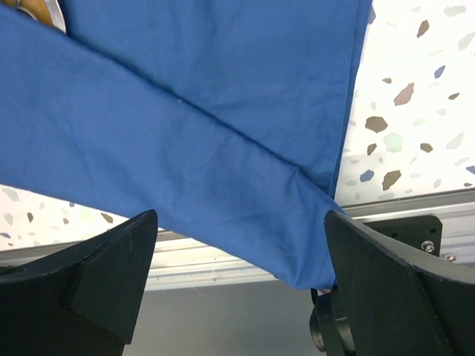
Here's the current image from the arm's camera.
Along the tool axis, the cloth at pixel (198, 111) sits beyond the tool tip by 15.0 centimeters.
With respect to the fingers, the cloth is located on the left.
